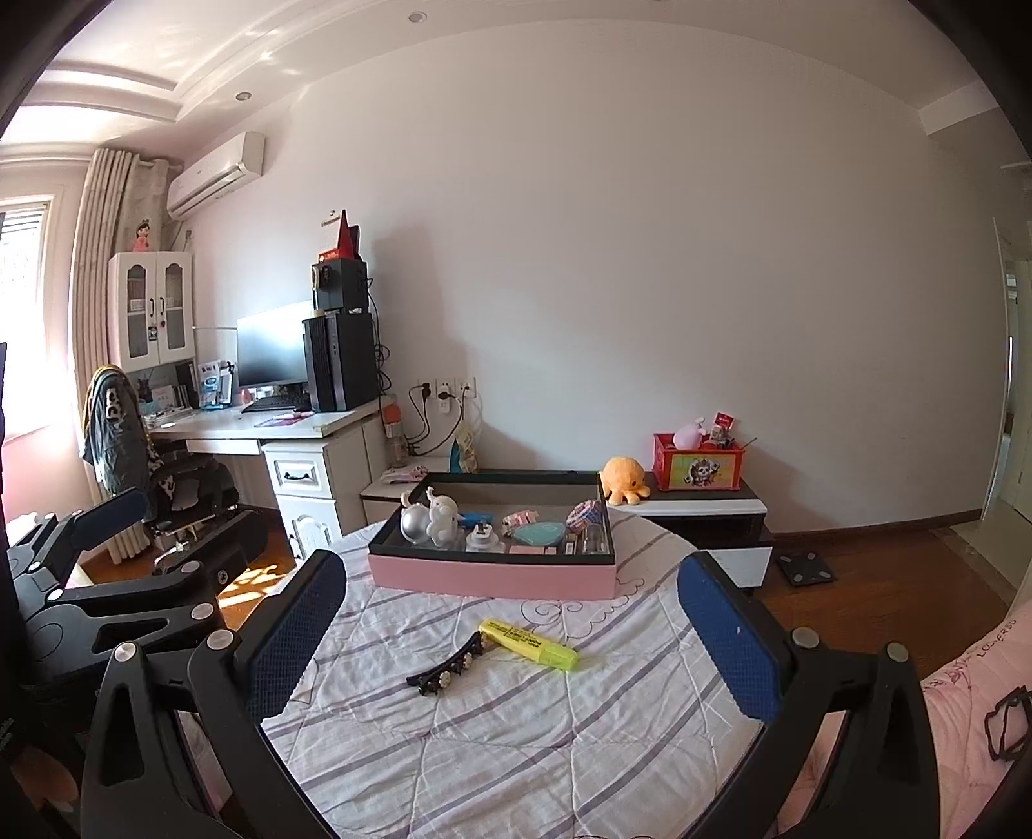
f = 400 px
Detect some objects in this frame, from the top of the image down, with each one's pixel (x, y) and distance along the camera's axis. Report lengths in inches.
1. black computer tower: [342, 284], 52.2 in
2. computer monitor: [271, 348], 62.2 in
3. black computer tower: [340, 350], 52.5 in
4. red toy box: [673, 468], 53.4 in
5. orange octopus plush: [622, 478], 51.8 in
6. white figurine: [415, 518], 18.3 in
7. white figurine: [442, 527], 17.8 in
8. teal oval case: [543, 534], 19.1 in
9. black bathroom scale: [802, 568], 52.7 in
10. yellow highlighter: [542, 651], 12.7 in
11. black hair clip: [439, 677], 11.8 in

